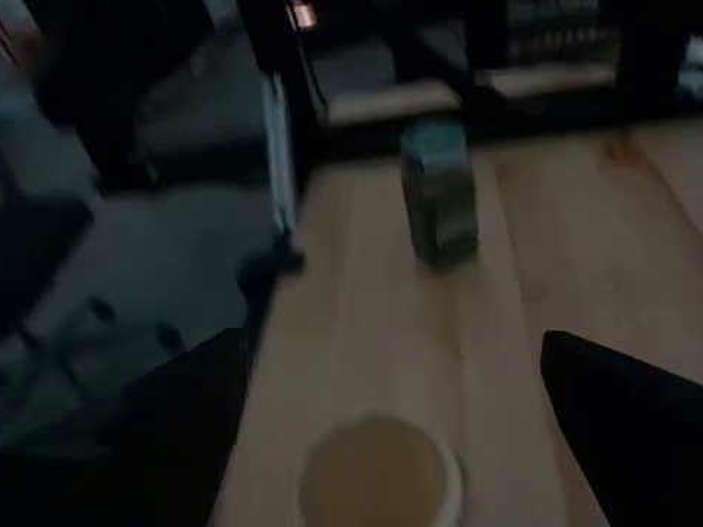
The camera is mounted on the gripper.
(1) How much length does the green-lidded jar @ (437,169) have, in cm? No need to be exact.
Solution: 11 centimetres
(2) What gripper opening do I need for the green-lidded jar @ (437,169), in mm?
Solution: 49 millimetres
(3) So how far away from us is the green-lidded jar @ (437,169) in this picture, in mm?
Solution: 322 millimetres
